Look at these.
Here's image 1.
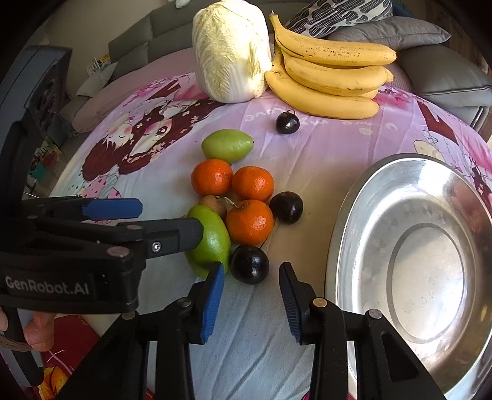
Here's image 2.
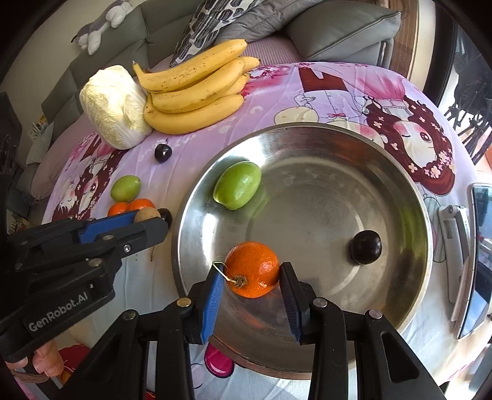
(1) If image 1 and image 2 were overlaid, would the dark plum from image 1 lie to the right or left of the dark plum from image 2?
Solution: Left.
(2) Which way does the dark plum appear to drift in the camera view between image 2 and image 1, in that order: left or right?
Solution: Left.
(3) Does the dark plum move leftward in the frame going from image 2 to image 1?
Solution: Yes.
